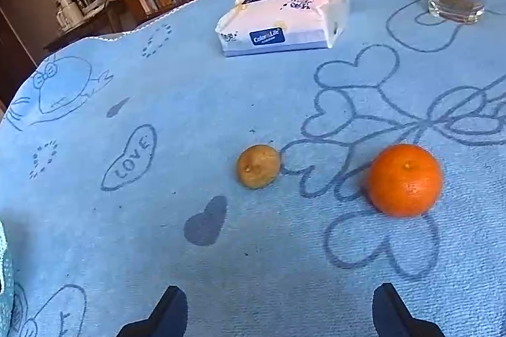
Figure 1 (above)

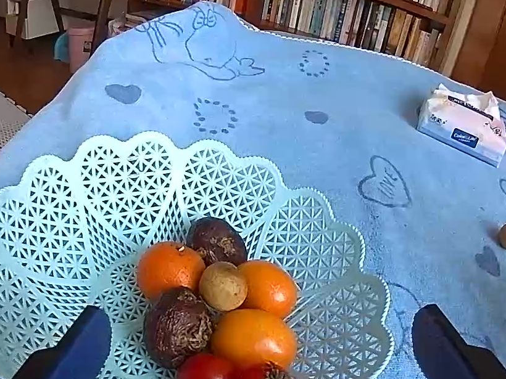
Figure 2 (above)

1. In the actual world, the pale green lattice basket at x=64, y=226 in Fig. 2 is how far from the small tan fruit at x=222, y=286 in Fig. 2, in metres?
0.104
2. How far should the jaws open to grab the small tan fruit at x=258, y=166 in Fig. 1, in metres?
0.028
